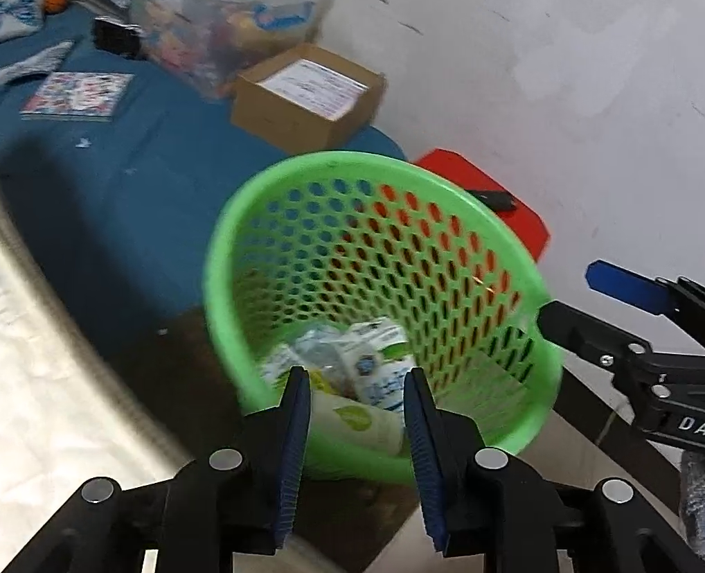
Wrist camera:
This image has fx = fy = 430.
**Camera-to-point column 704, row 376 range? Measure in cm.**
About 12.0 cm

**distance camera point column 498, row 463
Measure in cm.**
About 7.5 cm

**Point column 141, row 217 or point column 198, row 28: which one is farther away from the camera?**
Point column 198, row 28

